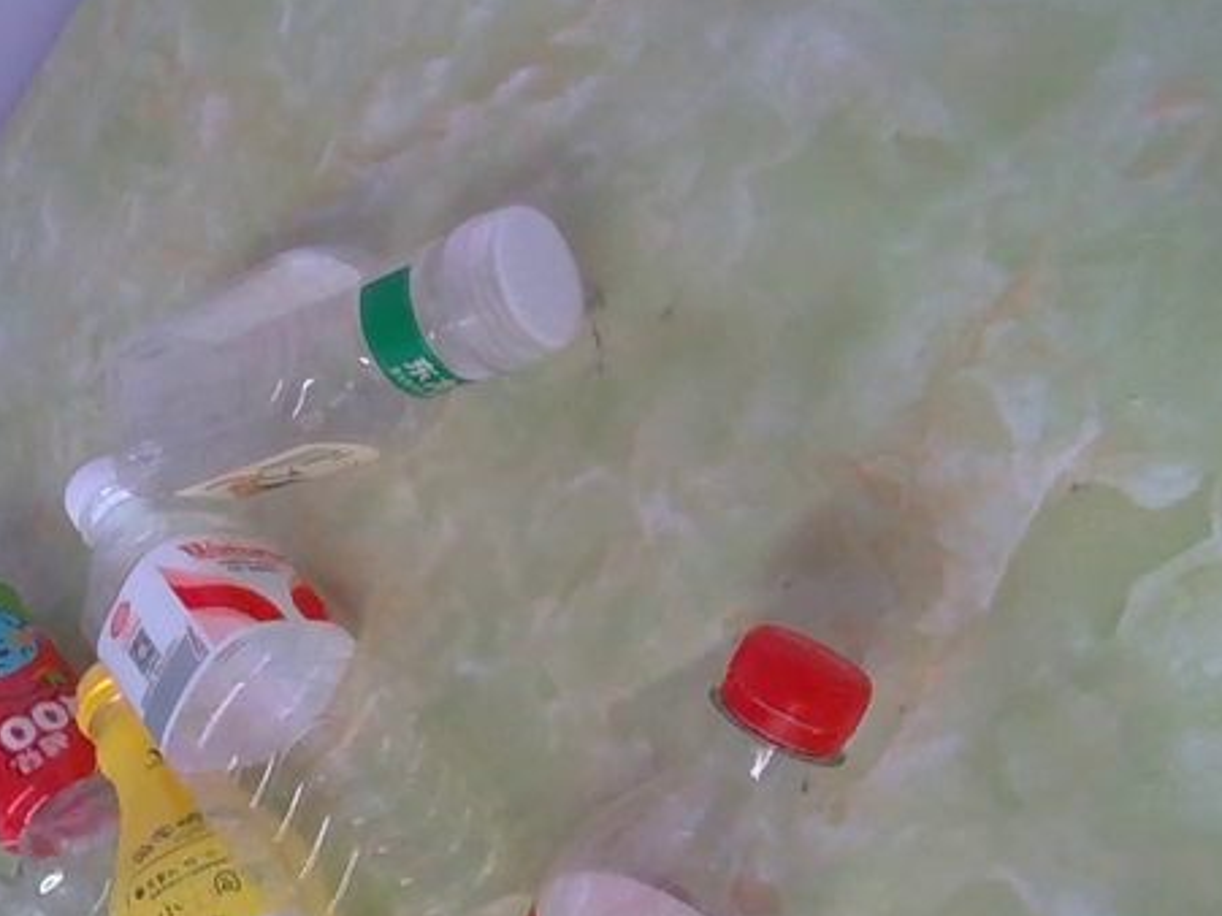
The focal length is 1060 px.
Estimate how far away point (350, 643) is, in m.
0.353
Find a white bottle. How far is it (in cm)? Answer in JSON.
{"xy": [223, 649], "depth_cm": 31.4}
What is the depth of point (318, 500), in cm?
37.1
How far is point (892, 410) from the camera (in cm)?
25.1
